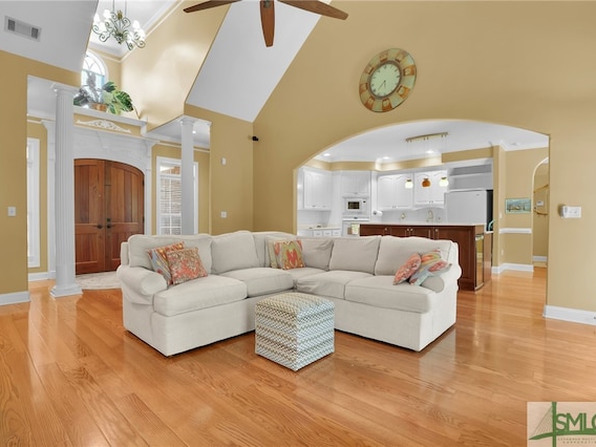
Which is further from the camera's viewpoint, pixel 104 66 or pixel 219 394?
pixel 104 66

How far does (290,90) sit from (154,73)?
2.62 metres

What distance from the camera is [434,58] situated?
4361mm

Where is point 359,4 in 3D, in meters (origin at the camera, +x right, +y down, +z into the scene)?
(0.93, -3.31, 5.01)

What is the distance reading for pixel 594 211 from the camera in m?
3.46

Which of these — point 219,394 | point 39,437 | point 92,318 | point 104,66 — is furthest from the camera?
point 104,66

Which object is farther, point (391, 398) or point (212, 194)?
point (212, 194)

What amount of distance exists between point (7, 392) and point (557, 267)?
16.5 feet

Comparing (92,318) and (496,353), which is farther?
(92,318)

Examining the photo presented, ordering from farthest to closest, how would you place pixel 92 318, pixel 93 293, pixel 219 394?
pixel 93 293, pixel 92 318, pixel 219 394

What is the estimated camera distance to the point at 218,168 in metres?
5.97

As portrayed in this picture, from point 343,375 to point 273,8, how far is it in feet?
10.9

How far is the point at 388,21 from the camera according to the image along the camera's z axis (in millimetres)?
4726

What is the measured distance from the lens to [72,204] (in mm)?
4922

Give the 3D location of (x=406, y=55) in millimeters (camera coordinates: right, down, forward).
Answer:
(1506, -2335, 4584)

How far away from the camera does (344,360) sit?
2618mm

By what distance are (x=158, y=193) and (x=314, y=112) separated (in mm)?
4054

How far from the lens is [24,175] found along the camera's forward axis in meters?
4.50

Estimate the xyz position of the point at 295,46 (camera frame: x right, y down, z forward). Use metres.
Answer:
(-0.04, -3.09, 5.79)

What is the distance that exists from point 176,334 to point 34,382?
932 millimetres

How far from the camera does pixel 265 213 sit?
647cm

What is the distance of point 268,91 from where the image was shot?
245 inches

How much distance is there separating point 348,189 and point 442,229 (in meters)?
4.47
